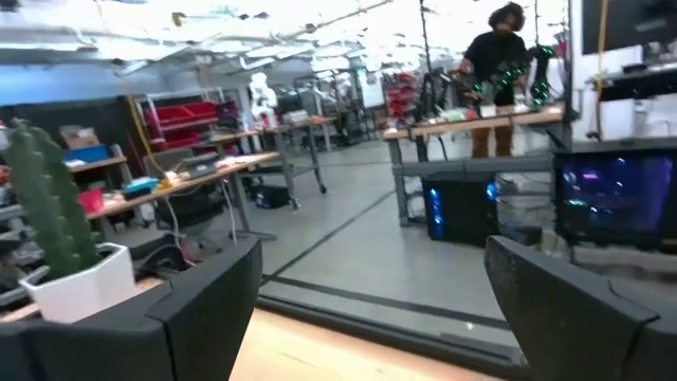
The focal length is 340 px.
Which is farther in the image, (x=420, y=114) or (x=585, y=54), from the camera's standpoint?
(x=420, y=114)

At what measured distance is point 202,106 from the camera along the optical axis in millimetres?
4761

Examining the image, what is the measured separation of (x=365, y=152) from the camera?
5.979 m

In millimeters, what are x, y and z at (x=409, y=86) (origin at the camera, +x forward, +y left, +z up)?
(5506, -1134, 1709)

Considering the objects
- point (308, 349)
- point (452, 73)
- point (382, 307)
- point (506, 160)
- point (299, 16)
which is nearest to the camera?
point (308, 349)

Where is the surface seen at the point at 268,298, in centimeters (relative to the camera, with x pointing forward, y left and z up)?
(56.8, 11.9, -17.8)

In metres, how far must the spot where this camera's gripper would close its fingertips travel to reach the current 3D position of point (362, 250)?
2.665

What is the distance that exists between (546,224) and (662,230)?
57.3 cm

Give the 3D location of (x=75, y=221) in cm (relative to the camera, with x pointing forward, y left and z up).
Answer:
(51.8, 40.4, -4.5)

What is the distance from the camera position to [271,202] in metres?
4.291

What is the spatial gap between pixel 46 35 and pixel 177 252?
15.836 ft

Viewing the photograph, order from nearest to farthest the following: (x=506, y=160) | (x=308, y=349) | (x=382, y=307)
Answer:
(x=308, y=349), (x=382, y=307), (x=506, y=160)

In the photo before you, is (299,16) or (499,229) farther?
(299,16)

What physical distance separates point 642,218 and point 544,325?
7.453 ft

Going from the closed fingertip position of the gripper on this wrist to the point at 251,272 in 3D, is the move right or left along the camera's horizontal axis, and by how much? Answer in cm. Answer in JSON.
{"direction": "left", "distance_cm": 3.5}

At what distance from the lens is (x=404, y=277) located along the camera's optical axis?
2226 mm

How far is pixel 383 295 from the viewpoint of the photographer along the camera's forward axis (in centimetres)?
207.3

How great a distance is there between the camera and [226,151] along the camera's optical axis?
414.7cm

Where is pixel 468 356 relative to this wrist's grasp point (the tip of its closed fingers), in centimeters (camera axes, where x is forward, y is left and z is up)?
(27.0, -13.3, -16.5)

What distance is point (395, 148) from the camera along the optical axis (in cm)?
287.5

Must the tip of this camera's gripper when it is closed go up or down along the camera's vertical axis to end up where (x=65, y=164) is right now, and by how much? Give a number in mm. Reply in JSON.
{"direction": "up", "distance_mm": 60}

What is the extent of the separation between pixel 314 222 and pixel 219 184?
100.6 centimetres

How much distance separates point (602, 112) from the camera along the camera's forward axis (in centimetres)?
229.9

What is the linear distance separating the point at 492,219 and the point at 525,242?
0.262 metres

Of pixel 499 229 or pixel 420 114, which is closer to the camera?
pixel 499 229

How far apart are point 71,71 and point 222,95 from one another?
6.066 ft

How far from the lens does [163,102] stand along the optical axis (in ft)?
15.655
